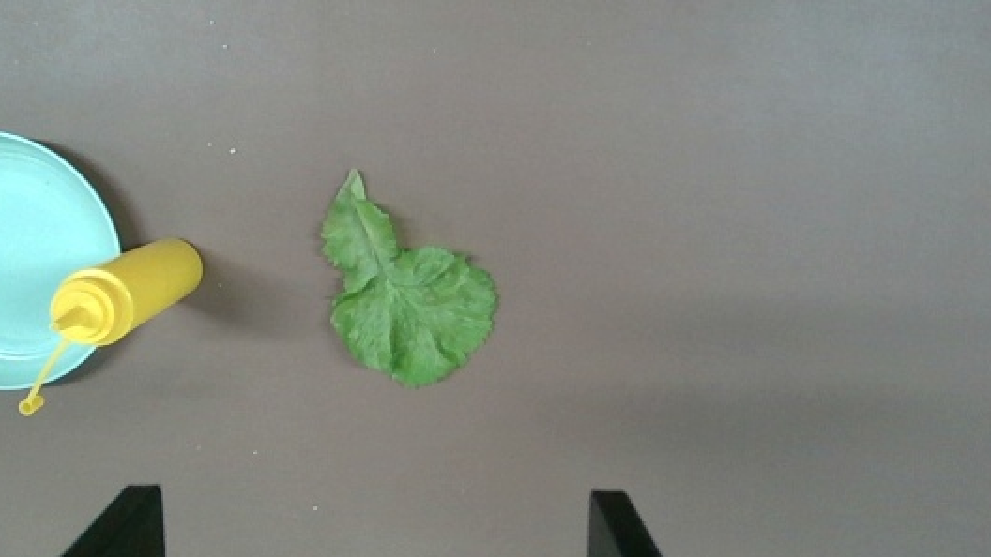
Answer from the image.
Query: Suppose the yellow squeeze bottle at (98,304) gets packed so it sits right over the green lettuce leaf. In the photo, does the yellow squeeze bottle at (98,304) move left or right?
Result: right
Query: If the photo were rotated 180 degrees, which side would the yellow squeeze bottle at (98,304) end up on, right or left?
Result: right
